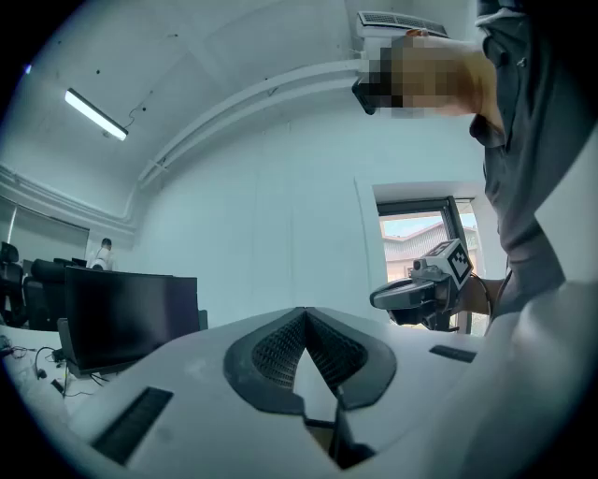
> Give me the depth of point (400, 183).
31.5 in
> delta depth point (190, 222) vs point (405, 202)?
20.8 in
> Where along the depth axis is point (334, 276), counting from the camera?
32.3 in
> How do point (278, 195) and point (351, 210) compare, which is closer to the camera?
point (351, 210)
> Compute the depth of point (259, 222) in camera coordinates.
42.2 in
